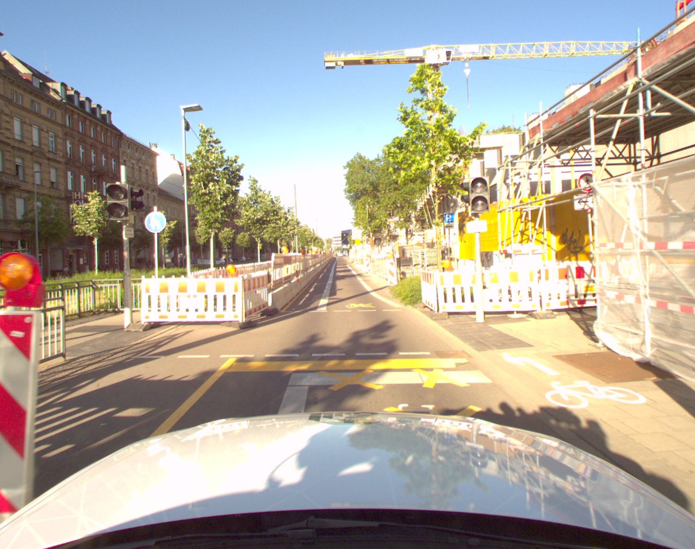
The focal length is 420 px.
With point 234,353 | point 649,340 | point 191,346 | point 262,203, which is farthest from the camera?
point 262,203

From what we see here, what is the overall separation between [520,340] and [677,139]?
33.2ft

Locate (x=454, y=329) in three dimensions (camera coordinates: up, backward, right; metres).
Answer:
(-1.05, -8.41, 2.09)

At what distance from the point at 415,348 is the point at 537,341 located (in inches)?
78.4

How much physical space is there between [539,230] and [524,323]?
5840 millimetres

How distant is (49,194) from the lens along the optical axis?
4272cm

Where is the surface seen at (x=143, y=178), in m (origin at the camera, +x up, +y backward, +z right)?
(14.56, -63.62, -31.36)

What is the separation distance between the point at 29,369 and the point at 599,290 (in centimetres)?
680

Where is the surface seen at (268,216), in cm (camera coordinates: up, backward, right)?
(360, -2611, -493)

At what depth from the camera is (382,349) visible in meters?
6.90

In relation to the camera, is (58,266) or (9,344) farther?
(58,266)

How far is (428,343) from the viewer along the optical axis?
7292mm

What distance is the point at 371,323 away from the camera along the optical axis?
9457 millimetres

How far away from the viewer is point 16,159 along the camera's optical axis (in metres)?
38.6

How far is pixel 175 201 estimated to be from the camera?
75.0 m

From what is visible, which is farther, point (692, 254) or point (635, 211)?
point (635, 211)

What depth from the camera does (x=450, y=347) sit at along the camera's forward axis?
23.1 ft

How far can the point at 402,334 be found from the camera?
321 inches

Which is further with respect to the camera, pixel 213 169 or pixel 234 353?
pixel 213 169

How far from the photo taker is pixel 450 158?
47.8 feet

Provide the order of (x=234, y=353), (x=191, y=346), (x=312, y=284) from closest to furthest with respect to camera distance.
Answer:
(x=234, y=353), (x=191, y=346), (x=312, y=284)

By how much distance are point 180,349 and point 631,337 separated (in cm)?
669

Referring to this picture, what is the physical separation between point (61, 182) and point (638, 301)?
53.3 meters
